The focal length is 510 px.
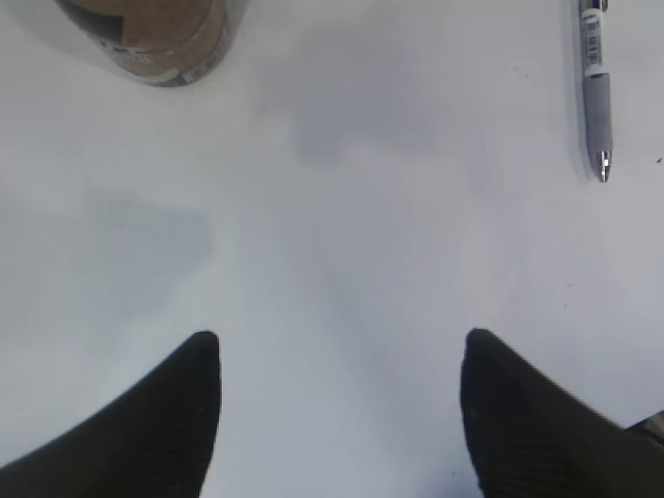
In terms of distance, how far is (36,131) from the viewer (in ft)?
0.812

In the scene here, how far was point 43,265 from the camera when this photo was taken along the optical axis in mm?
250

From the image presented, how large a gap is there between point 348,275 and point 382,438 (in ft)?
0.290

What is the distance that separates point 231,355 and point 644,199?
237mm

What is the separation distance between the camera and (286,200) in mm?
261

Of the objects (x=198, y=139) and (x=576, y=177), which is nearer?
(x=198, y=139)

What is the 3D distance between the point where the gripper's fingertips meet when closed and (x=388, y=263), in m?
0.150

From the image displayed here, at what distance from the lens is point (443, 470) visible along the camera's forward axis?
0.902 ft

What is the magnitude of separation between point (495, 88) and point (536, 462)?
226 millimetres

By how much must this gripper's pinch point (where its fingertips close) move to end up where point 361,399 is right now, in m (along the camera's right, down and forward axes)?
(0.013, 0.056, 0.148)

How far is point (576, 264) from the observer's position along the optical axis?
278 mm

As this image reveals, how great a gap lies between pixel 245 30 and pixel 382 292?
0.491 feet

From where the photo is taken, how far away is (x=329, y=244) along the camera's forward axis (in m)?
0.264

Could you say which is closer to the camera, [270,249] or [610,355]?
[270,249]

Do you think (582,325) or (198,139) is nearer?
(198,139)

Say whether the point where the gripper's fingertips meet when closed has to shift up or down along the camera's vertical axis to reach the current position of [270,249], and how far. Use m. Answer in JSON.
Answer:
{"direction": "up", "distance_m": 0.023}

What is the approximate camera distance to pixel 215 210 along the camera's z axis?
0.257 m

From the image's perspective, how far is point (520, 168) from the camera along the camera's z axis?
273mm

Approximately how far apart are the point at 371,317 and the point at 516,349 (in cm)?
8.1

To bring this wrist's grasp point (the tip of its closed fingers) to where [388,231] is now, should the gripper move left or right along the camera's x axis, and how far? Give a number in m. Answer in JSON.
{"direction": "right", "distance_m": 0.027}

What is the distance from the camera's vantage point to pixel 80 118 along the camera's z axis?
24.9cm

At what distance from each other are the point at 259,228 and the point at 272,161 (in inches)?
1.38

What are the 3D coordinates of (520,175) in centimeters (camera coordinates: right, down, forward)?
(10.0, -3.0, 27.3)

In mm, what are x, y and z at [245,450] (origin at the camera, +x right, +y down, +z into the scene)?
(-45, 112, 264)

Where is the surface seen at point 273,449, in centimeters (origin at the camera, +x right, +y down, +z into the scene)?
(-3.0, 11.2, 26.5)
